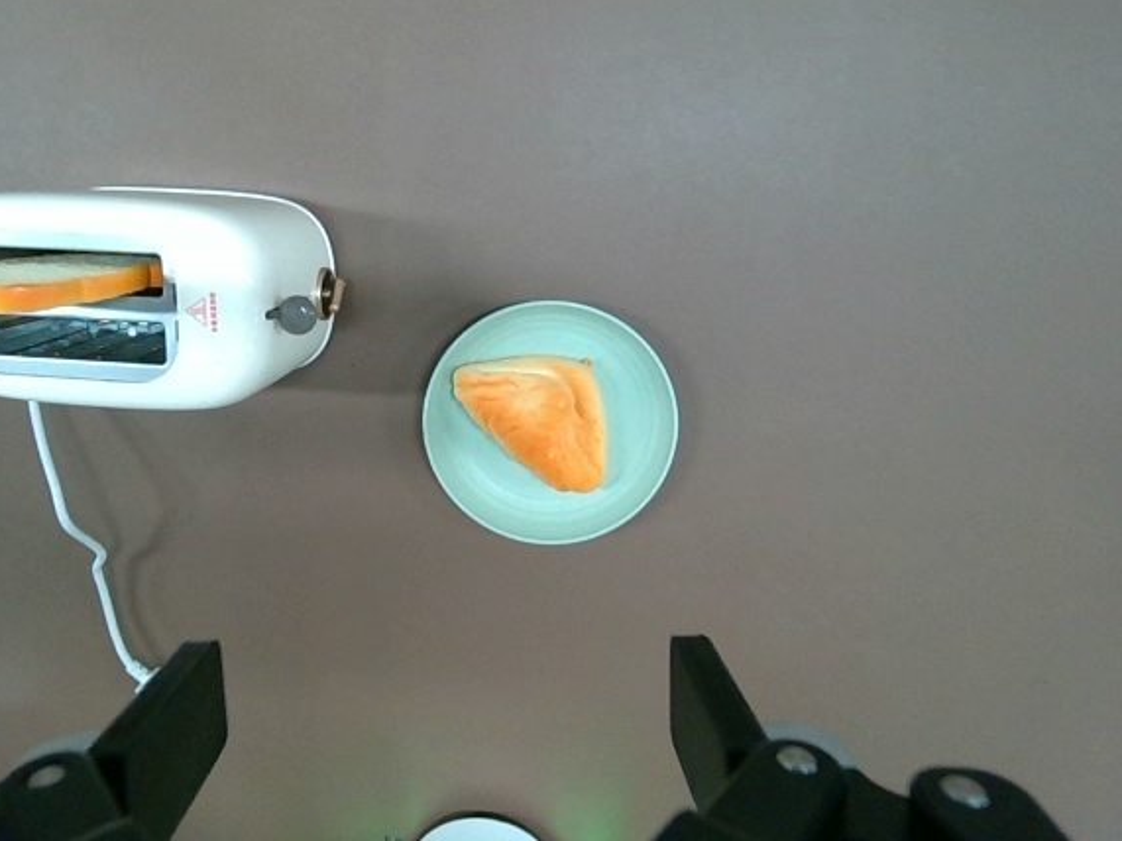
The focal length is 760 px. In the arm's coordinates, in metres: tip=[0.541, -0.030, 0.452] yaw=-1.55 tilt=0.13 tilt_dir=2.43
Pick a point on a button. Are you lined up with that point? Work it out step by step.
Button: at (291, 311)
Going straight down, the gripper lands at: (541, 312)
Gap right in the picture ≈ -0.148 m
Gap up in the picture ≈ 0.021 m
Picture right, in the arm's axes = (cos(yaw), sin(yaw)) = (cos(-1.55), sin(-1.55)) = (0.021, -1.000)
Picture up, in the arm's axes = (-sin(yaw), cos(yaw)) = (1.000, 0.021)
Move = gap right × picture right + gap up × picture up = -0.148 × (0.021, -1.000) + 0.021 × (1.000, 0.021) = (0.018, 0.148) m
Target = tip + move = (0.541, -0.030) + (0.018, 0.148) = (0.559, 0.118) m
Length of the move = √(0.018² + 0.148²) = 0.149 m
Lined up (within 0.02 m)? 0.149 ≥ 0.02, so no
